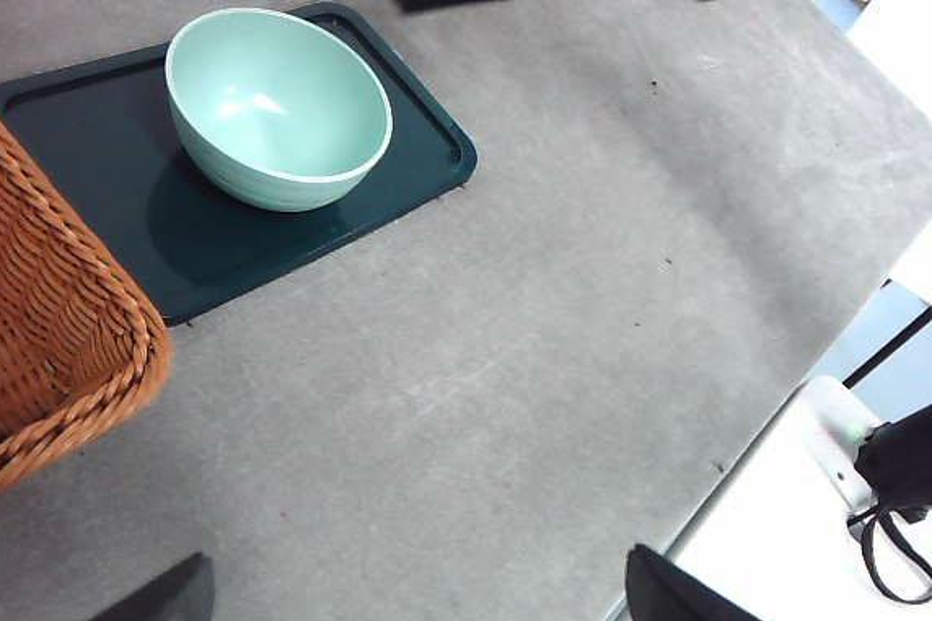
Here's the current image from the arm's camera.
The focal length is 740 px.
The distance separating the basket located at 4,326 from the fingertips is 29.0 cm.
